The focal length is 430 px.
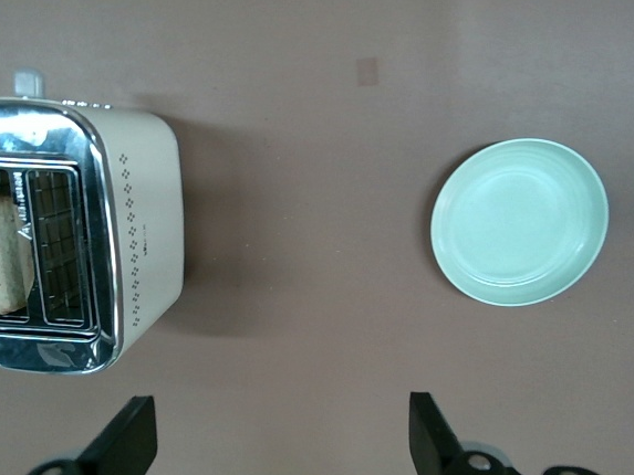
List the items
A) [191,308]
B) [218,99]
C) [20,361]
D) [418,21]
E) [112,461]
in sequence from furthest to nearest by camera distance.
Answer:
[191,308] > [218,99] > [418,21] > [20,361] > [112,461]

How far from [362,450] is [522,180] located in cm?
42.2

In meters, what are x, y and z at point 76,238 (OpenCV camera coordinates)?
(-0.206, 0.000, 0.363)

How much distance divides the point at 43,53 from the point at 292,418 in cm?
56.3

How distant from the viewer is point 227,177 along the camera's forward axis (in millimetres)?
524

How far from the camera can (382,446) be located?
1.974ft

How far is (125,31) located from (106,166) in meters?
0.230

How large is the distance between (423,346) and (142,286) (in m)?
0.355

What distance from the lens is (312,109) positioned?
0.499 meters

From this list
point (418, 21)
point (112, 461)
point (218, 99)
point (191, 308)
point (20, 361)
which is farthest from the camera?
point (191, 308)

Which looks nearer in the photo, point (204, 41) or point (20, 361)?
point (20, 361)

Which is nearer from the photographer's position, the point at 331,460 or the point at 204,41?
the point at 204,41

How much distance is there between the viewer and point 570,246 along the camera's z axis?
19.96 inches

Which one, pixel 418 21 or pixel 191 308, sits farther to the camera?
pixel 191 308

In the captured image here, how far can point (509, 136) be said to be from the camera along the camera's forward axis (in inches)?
19.41

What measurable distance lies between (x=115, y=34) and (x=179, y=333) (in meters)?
0.378

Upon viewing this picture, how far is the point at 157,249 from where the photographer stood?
44.4 centimetres

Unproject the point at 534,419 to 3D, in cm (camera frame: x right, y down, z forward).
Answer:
(29.5, 24.7, 57.6)

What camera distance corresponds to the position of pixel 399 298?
548 millimetres

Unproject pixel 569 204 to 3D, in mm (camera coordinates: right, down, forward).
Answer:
(292, -38, 497)

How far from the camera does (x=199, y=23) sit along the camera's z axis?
484mm

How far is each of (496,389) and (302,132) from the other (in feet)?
1.380

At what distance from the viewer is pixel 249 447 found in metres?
0.616
